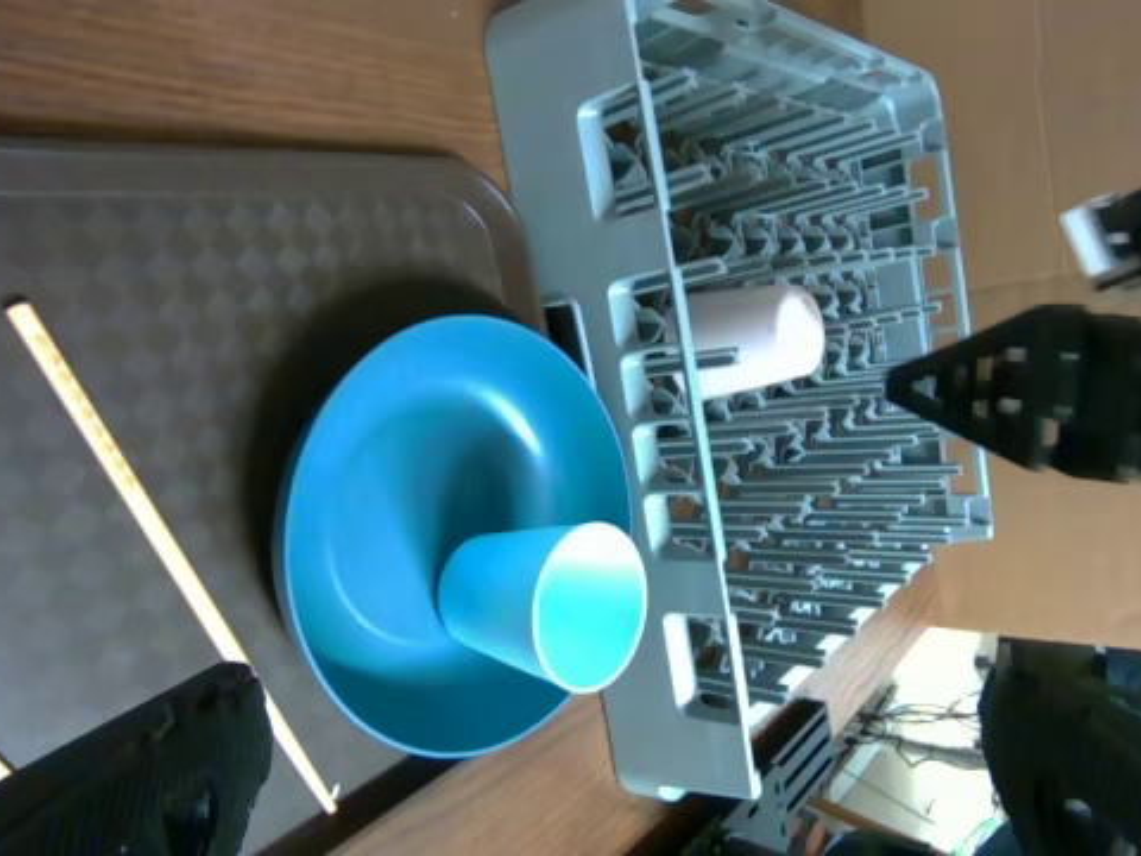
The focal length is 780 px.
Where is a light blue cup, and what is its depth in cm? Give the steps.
Position in the image: (576, 614)
Edges: (438, 608), (645, 608)
Size in the image = 645 − 438 = 207 px
Actual size ≈ 10.0 cm
Distance from the camera = focal length × actual size ÷ size in the image = 780 × 10.0 ÷ 207 = 37.7 cm
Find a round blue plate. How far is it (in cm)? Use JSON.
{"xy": [459, 448], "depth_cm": 40.2}
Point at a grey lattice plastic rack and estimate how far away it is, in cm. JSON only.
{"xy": [728, 198], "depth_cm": 59.8}
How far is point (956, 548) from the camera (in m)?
0.928
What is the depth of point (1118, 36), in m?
0.725
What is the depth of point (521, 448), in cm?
42.9
